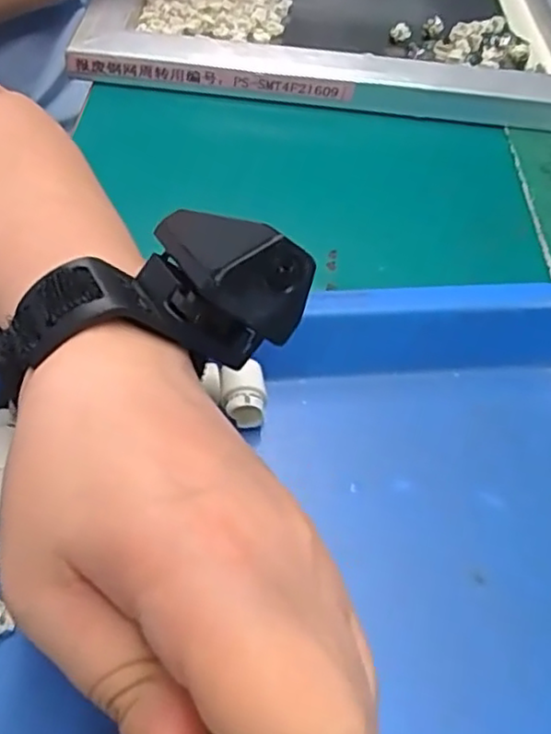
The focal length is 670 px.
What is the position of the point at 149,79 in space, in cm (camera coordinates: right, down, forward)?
(-9.2, -21.2, 45.8)

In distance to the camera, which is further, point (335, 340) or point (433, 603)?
point (335, 340)

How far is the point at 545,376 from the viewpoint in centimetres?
36.4

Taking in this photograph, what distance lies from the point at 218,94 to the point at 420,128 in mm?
153

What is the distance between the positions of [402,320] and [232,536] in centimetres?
21.6

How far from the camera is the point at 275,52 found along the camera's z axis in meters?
0.463

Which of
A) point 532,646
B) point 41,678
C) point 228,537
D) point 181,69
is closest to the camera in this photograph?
point 228,537

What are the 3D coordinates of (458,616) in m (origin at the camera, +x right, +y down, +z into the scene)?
(0.068, 0.092, 0.284)

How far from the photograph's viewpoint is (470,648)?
277 mm

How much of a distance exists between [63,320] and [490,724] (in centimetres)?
20.1

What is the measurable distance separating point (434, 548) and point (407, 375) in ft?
0.279

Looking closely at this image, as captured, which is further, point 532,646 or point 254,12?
point 254,12

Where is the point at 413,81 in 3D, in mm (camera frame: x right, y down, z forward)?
(99, -208, 467)

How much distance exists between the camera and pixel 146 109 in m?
0.483

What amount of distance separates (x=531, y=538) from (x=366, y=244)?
303mm

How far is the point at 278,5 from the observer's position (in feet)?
1.752

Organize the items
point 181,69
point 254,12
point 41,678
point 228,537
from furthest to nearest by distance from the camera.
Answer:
point 254,12
point 181,69
point 41,678
point 228,537

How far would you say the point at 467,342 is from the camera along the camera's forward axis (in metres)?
0.347

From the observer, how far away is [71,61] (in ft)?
1.474

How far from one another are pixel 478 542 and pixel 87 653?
20.0 cm

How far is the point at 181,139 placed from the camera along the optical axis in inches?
19.84

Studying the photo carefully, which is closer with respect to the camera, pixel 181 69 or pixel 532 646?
pixel 532 646

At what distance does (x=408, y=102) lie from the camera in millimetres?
475
